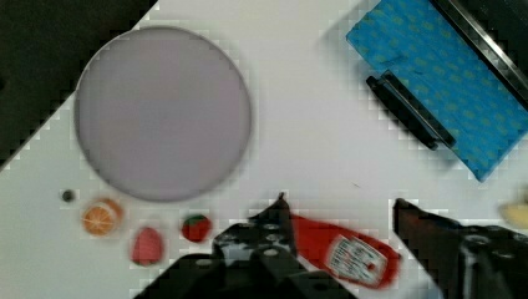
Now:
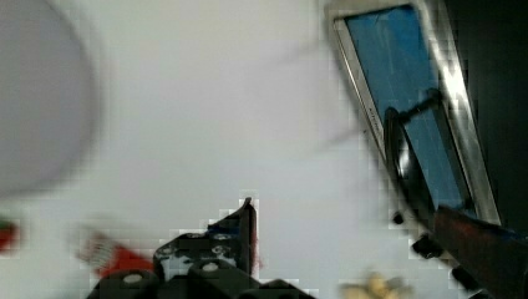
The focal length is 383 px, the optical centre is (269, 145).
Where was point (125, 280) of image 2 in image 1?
on the gripper
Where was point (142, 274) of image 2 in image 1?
on the gripper
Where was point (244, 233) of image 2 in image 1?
on the gripper
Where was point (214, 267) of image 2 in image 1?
on the gripper
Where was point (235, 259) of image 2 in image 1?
on the gripper
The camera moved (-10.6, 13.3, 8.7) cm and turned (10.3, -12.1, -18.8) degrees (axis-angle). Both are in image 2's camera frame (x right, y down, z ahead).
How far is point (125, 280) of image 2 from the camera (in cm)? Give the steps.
Same point in image 1: it moves with the camera, so can't triangulate
Depth ≈ 9.5 cm
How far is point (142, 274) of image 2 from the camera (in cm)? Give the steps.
Same point in image 1: it moves with the camera, so can't triangulate
Depth ≈ 9.6 cm
